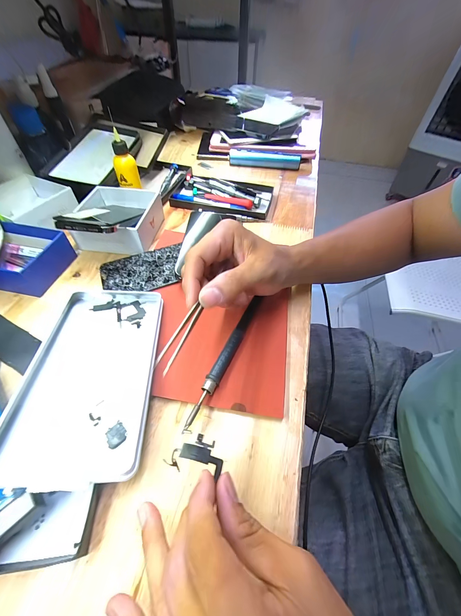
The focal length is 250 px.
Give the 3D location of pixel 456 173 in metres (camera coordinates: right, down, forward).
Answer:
(1.233, -0.730, 1.346)

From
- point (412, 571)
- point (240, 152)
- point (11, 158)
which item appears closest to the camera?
point (412, 571)

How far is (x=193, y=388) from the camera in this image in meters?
0.240

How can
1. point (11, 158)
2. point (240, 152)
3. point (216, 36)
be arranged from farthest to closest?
1. point (216, 36)
2. point (240, 152)
3. point (11, 158)

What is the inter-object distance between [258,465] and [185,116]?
732 millimetres

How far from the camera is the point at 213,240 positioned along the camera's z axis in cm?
21.6

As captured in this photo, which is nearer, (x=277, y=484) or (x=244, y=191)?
(x=277, y=484)

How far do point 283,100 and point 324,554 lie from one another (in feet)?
3.197

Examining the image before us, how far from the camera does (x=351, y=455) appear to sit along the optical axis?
390mm

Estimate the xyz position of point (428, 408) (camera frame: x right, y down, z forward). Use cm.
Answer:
(22.7, 11.5, 28.3)

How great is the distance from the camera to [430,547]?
0.883 ft

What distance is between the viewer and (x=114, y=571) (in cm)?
16.5

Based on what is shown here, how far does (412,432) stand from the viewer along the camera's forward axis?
11.60 inches

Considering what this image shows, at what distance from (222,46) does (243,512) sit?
1.594 m

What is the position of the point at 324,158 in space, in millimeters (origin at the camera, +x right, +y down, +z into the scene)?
(689, -1099, 1813)

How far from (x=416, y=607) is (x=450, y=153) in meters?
1.797

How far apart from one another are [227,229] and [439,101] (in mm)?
1757

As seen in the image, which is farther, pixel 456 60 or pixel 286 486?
pixel 456 60

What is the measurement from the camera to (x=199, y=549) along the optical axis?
11.3 centimetres

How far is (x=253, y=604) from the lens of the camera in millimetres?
97

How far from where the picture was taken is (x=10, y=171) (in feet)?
1.244

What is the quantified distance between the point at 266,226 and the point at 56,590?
1.458ft
